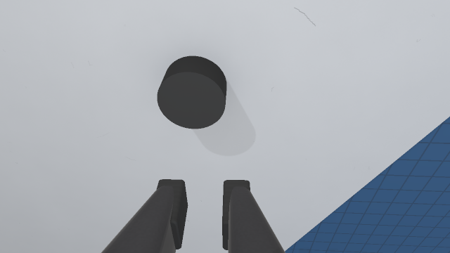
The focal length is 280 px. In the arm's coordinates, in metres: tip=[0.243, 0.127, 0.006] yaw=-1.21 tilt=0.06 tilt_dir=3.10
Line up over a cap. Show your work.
Cap: at (193, 93)
Going straight down, the gripper lands at: (216, 100)
Error right in the image ≈ -0.013 m
Error up in the image ≈ 0.005 m
Image right, in the arm's axes = (cos(yaw), sin(yaw)) = (cos(-1.21), sin(-1.21)) = (0.353, -0.936)
Image up, in the arm's axes = (-sin(yaw), cos(yaw)) = (0.936, 0.353)
Move = error right × image right + error up × image up = -0.013 × (0.353, -0.936) + 0.005 × (0.936, 0.353) = (0.000, 0.014) m
New position = tip + move = (0.243, 0.127) + (0.000, 0.014) = (0.243, 0.141) m
Length of the move = √(0.000² + 0.014²) = 0.014 m
Lined up before the move (within 0.02 m)? 0.014 < 0.02, so yes
